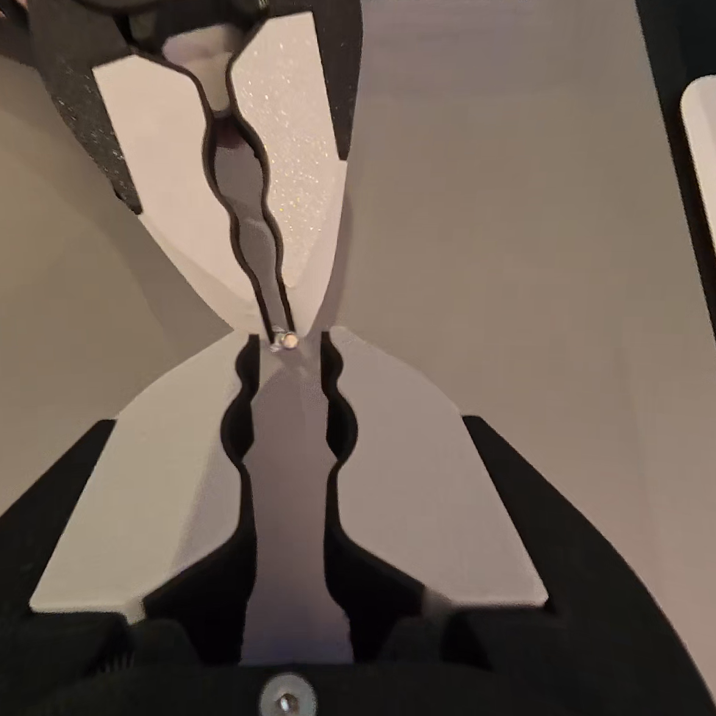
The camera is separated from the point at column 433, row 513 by 7.8 centimetres.
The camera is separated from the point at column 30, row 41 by 28.4 centimetres.
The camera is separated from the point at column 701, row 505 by 29.6 centimetres.
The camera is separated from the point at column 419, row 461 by 8.8 centimetres.
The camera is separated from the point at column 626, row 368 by 30.8 centimetres.
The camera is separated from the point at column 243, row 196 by 28.7 centimetres.
